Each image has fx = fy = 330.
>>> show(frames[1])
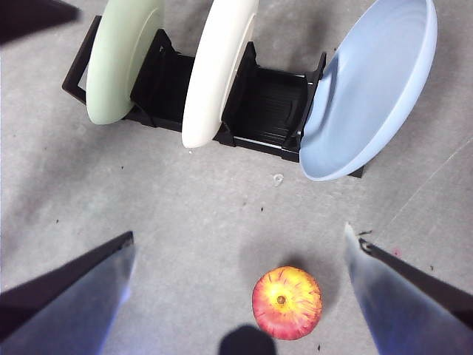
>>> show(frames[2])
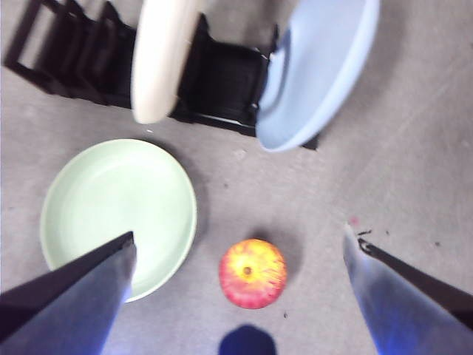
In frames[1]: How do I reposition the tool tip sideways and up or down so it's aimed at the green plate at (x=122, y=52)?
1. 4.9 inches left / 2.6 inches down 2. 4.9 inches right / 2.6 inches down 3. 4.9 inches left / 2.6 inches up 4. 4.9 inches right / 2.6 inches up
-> 3. 4.9 inches left / 2.6 inches up
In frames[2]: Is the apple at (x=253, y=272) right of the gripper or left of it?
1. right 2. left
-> 1. right
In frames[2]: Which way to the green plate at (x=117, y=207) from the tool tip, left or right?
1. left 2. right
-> 1. left
